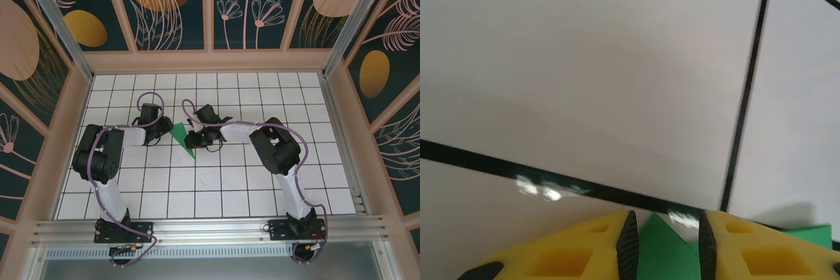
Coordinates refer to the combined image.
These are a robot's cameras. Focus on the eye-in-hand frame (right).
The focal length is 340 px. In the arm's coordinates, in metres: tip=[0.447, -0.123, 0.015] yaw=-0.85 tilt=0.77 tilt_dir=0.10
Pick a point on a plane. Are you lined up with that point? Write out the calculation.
Plane: pixel (664, 268)
Going straight down, the gripper lands at: (655, 221)
Gap right in the image ≈ 0.003 m
Gap up in the image ≈ -0.013 m
Image right, in the arm's axes = (cos(yaw), sin(yaw)) = (cos(-0.85), sin(-0.85)) = (0.660, -0.751)
Image up, in the arm's axes = (-sin(yaw), cos(yaw)) = (0.751, 0.660)
Move = gap right * image right + gap up * image up = 0.003 * (0.660, -0.751) + (-0.013) * (0.751, 0.660) = (-0.008, -0.011) m
New position = tip + move = (0.447, -0.123) + (-0.008, -0.011) = (0.439, -0.134) m
Distance to move = sqrt((-0.008)^2 + (-0.011)^2) = 0.014 m
Lined up (within 0.02 m)? 0.014 < 0.02, so yes
